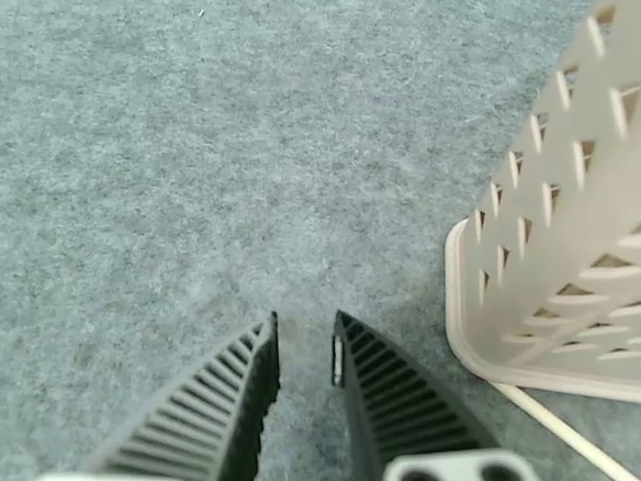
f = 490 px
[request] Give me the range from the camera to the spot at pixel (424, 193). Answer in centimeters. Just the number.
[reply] 19.7
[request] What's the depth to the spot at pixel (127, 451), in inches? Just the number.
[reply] 3.2
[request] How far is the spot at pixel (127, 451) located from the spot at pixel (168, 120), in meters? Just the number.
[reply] 0.157
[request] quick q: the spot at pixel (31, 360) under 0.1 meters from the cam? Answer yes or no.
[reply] no
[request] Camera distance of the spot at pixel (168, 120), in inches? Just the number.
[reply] 8.2
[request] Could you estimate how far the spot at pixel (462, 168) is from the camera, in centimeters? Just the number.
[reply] 20.3
